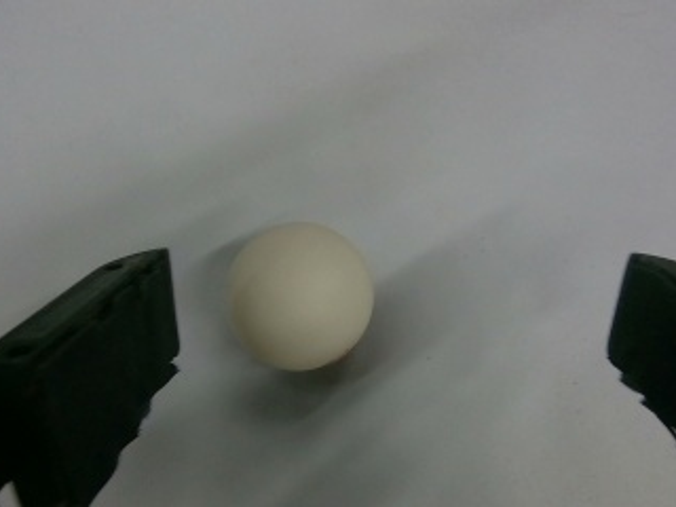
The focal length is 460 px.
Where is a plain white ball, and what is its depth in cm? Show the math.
Location: (303, 292)
Edges: (301, 224), (301, 370)
Size in pixels = 370 − 224 = 146 px
Physical size ≈ 3.8 cm
Depth = focal length × physical size ÷ size in pixels = 460 × 3.8 ÷ 146 = 12.0 cm
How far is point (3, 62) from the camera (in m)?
0.153
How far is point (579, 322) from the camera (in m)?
0.156
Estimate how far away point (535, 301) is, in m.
0.156
